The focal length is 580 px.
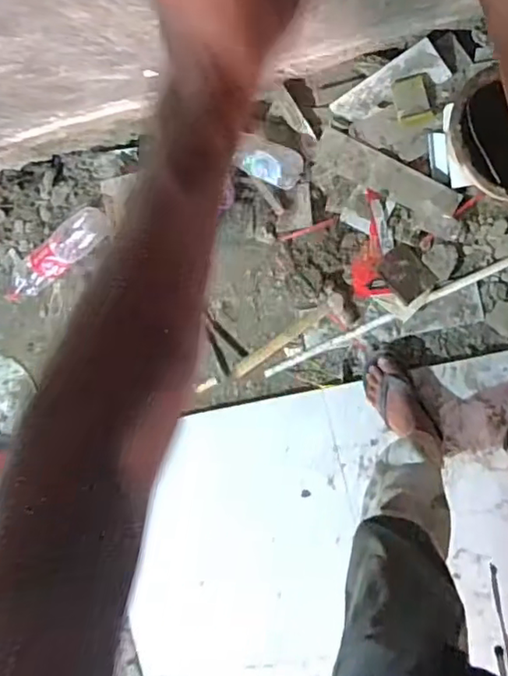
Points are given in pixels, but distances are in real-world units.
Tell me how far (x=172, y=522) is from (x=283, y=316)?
1.946ft

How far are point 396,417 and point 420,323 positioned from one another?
0.677 feet

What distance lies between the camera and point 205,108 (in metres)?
0.288

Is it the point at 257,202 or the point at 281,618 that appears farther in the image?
the point at 281,618

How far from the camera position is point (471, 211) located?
47.06 inches

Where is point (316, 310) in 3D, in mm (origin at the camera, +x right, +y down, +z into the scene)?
(148, -68, 1335)

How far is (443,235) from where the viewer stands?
1.220m

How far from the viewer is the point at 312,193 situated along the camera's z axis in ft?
4.239

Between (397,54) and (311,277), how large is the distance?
0.527m

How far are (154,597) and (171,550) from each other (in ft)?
0.453

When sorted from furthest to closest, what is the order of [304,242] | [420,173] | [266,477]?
[266,477] → [304,242] → [420,173]

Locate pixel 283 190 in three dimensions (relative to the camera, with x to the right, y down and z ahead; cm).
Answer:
(6.9, -34.0, 130.5)

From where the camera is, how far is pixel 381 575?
2.611 ft

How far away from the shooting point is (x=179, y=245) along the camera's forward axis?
1.042 ft

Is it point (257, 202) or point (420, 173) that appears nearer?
point (420, 173)

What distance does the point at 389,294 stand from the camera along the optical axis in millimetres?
1264

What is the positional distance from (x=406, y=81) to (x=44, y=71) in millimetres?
710

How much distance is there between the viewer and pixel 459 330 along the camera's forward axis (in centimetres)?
125.5

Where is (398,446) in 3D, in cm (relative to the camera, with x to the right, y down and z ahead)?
(28.0, 19.9, 114.0)

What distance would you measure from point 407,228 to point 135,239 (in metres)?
1.020

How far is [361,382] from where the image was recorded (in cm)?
133.2

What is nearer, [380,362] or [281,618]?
[380,362]

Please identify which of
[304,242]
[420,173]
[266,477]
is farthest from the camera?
[266,477]
